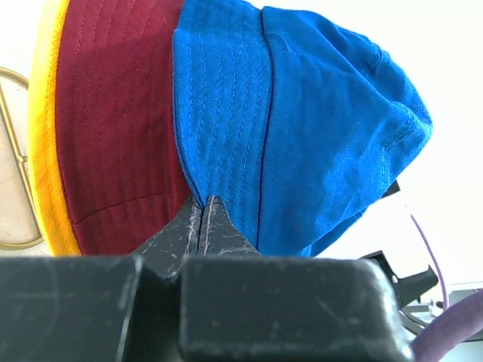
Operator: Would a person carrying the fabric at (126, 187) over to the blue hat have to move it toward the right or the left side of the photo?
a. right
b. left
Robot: a
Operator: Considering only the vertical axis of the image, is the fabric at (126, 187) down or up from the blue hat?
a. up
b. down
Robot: b
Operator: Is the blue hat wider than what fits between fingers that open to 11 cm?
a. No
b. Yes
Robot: b
